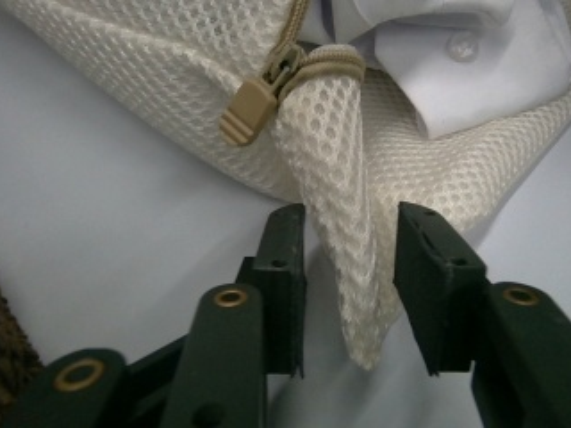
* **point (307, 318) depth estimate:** 0.110 m.
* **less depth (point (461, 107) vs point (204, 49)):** Point (204, 49).
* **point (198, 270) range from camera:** 0.118 m.
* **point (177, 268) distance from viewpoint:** 0.118 m.
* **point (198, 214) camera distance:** 0.127 m.
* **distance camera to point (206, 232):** 0.124 m.
